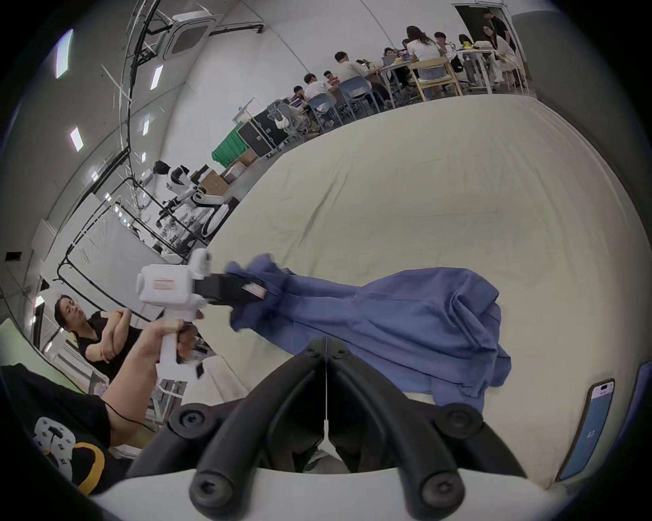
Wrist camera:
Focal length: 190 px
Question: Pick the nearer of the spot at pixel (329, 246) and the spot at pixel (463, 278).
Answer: The spot at pixel (463, 278)

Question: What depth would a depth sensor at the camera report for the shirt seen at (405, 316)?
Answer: 244 mm

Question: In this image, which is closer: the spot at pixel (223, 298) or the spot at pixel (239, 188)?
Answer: The spot at pixel (223, 298)

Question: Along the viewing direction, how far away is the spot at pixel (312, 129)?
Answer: 3524 mm

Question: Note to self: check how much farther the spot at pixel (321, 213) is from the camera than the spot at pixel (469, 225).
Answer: 282 mm

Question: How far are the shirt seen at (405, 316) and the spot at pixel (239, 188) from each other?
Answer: 5705 mm

